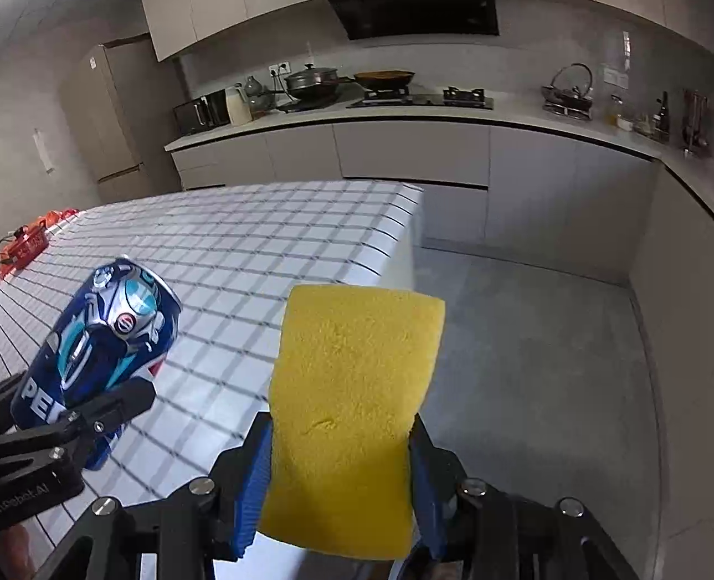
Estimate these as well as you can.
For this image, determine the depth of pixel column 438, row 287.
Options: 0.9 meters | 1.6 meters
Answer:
1.6 meters
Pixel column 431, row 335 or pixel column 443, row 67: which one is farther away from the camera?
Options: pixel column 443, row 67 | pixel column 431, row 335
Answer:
pixel column 443, row 67
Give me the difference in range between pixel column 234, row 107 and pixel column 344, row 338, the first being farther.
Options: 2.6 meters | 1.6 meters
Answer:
1.6 meters
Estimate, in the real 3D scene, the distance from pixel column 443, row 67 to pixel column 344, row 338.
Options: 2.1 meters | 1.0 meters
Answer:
2.1 meters
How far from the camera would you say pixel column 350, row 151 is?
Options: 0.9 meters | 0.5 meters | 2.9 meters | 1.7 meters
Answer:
1.7 meters
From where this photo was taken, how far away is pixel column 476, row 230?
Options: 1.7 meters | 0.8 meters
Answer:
1.7 meters
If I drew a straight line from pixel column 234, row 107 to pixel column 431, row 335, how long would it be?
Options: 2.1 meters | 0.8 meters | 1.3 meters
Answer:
2.1 meters
